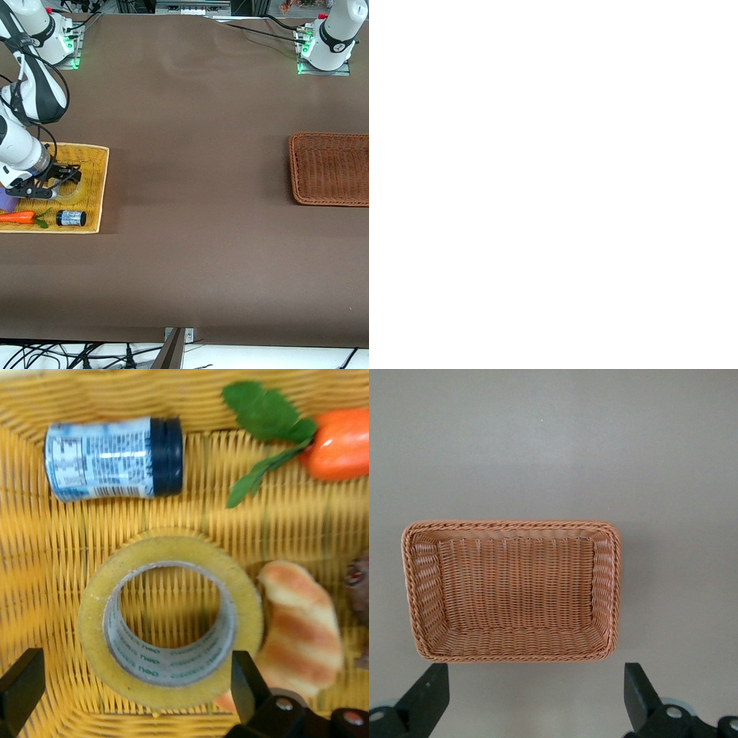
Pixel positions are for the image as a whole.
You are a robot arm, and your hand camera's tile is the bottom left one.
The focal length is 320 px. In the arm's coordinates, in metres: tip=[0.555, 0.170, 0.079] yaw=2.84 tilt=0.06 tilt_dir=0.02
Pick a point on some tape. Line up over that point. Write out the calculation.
Tape: pixel (171, 621)
Spot straight below the gripper: (152, 604)
Gap right in the picture ≈ 0.014 m
Gap up in the picture ≈ -0.015 m
Picture right, in the arm's axes = (cos(yaw), sin(yaw)) = (cos(2.84), sin(2.84)) = (-0.955, 0.297)
Picture up, in the arm's axes = (-sin(yaw), cos(yaw)) = (-0.297, -0.955)
Move = gap right × picture right + gap up × picture up = 0.014 × (-0.955, 0.297) + (-0.015) × (-0.297, -0.955) = (-0.009, 0.018) m
New position = tip + move = (0.555, 0.170) + (-0.009, 0.018) = (0.546, 0.188) m
Length of the move = √((-0.009)² + 0.018²) = 0.02012 m
Lined up to begin with (within 0.02 m)? 0.02012 ≥ 0.02, so no
